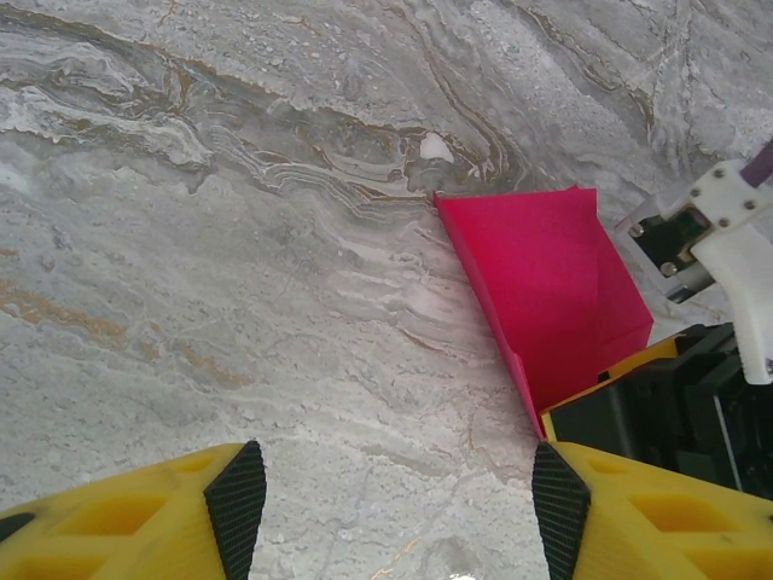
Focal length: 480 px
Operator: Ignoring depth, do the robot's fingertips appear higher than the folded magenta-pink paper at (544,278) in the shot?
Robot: No.
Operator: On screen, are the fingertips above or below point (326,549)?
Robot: Above.
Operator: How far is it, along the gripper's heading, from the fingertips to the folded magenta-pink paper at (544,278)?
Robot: 181 millimetres.
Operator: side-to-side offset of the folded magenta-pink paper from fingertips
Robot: Right: 84 millimetres.
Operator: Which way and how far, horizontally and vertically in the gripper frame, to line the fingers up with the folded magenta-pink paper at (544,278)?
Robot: Right: 84 millimetres and down: 40 millimetres.
